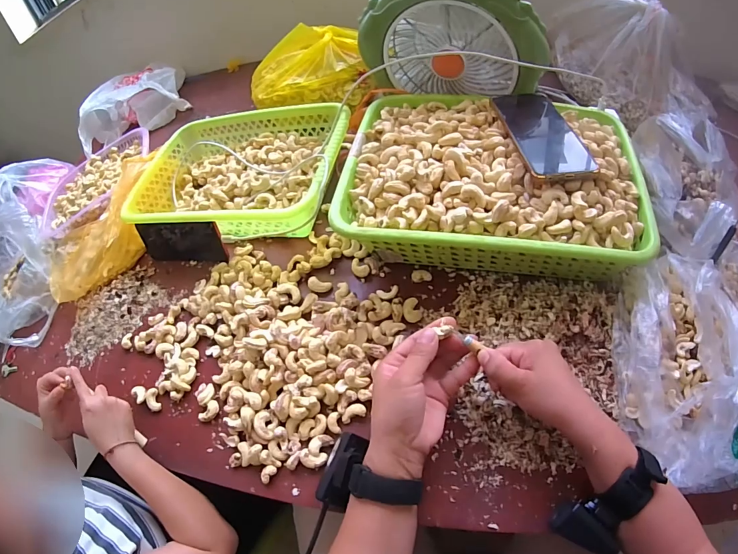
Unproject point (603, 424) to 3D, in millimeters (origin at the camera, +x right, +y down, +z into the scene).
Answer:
(190, 114, 277)

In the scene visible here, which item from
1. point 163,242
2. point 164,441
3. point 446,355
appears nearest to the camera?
point 446,355

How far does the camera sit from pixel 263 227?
21.16 inches

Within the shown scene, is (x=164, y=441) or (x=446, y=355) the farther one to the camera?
(x=164, y=441)

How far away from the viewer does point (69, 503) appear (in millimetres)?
304

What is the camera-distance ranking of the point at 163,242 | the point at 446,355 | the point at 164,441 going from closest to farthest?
the point at 446,355 → the point at 164,441 → the point at 163,242

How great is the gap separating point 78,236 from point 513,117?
752 millimetres

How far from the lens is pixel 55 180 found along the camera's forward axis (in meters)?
0.757

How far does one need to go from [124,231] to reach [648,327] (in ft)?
2.325

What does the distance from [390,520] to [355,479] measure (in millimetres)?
47

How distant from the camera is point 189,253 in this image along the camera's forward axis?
1.967 ft

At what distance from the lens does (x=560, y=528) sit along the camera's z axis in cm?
27.5

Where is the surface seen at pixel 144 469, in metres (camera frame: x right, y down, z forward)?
(-0.240, 0.196, 0.352)

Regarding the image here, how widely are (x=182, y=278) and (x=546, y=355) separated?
493 millimetres

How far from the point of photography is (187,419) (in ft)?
1.405

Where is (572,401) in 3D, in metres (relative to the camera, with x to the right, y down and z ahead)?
(0.164, 0.096, 0.290)

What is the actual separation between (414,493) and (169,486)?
0.256m

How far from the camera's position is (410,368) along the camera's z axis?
0.327 m

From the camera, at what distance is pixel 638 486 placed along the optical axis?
24.7 centimetres

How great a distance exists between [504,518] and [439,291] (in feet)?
0.839

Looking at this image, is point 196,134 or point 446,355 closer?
point 446,355

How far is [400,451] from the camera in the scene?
0.311 metres
